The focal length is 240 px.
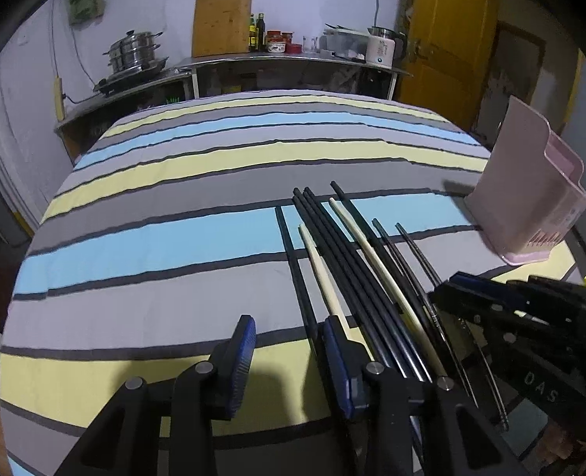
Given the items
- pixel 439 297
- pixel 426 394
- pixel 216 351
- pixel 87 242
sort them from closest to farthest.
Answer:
pixel 426 394, pixel 216 351, pixel 439 297, pixel 87 242

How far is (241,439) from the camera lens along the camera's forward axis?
0.082 m

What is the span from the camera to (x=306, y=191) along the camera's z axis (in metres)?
0.198

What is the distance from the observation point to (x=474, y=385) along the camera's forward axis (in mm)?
96

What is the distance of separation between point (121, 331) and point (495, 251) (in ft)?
1.026

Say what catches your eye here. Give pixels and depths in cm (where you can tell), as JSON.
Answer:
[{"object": "metal counter", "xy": [254, 55], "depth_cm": 90.2}, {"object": "cutting board", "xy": [221, 22]}, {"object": "steamer pot", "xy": [135, 52]}, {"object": "yellow door", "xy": [450, 46]}, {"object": "kettle", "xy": [381, 50]}, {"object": "striped cloth", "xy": [215, 229], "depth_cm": 16.6}]

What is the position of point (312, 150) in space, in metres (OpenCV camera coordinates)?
(0.021, -0.095, 0.246)

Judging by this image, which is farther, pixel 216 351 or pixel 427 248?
pixel 427 248

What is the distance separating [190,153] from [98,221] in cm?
12.4

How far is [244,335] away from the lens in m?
0.100

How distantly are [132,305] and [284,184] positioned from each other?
15.1 centimetres

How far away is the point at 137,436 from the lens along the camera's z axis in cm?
3.9

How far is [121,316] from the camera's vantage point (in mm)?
116

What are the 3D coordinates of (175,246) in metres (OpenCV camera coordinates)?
(-0.082, 0.005, 0.154)

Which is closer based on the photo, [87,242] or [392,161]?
[87,242]

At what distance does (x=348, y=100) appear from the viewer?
41.1cm

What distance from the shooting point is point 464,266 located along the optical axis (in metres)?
0.156

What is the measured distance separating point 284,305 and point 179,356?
0.066m
